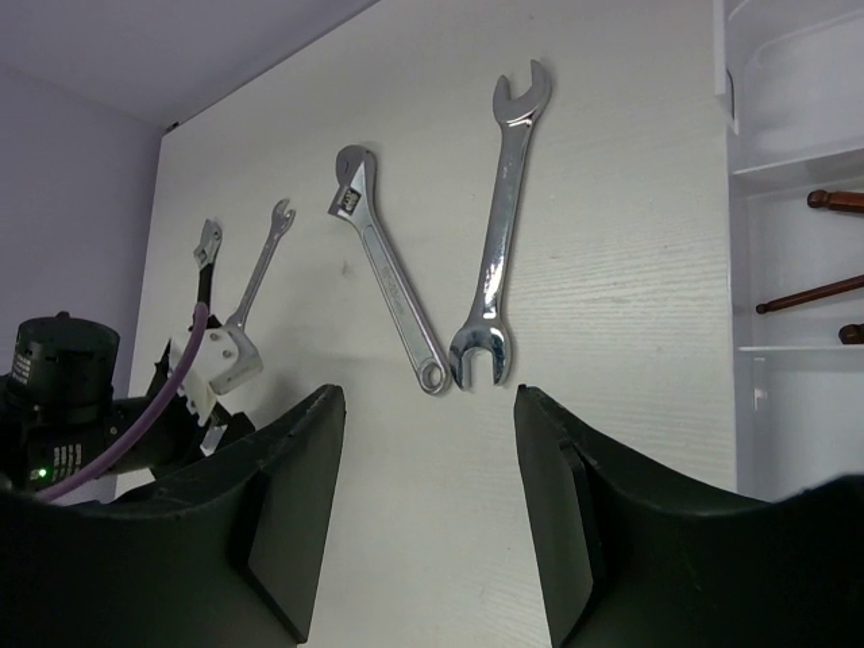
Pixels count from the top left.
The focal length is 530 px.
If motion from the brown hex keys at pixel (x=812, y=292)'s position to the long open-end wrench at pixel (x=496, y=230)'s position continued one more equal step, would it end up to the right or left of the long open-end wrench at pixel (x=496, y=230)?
left
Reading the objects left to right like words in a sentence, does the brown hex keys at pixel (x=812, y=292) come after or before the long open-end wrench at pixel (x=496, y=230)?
after
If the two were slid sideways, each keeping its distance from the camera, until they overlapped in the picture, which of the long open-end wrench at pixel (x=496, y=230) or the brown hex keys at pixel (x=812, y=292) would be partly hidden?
the long open-end wrench
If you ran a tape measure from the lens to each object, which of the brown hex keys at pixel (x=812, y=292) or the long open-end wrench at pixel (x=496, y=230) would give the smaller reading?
the brown hex keys
